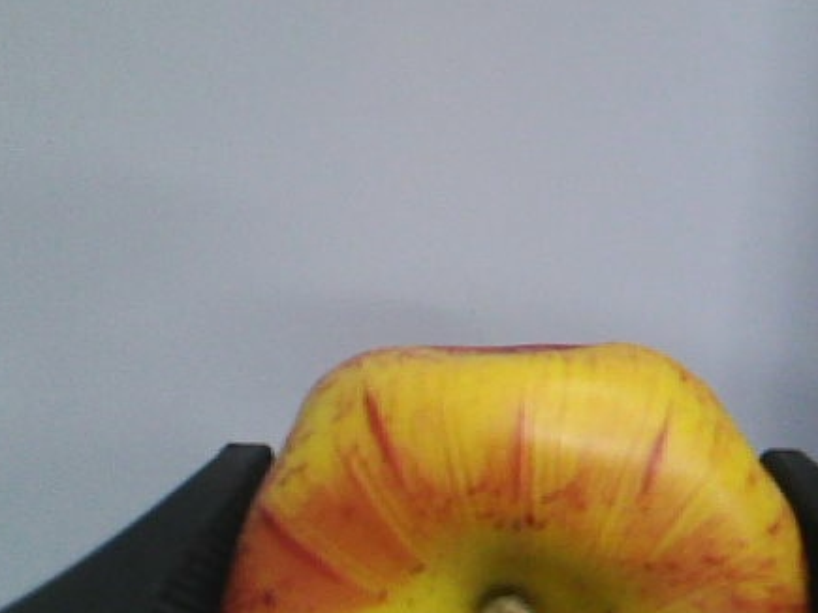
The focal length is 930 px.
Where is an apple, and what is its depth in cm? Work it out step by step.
Location: (518, 555)
Edge pixels: (237, 553), (802, 553)
Span in pixels = 802 - 237 = 565 px
True span ≈ 5.3 cm
Depth = focal length × true span / span in pixels = 930 × 5.3 / 565 = 8.7 cm
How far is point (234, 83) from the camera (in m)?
0.18
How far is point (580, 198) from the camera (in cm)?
17.6
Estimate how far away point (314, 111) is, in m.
0.18
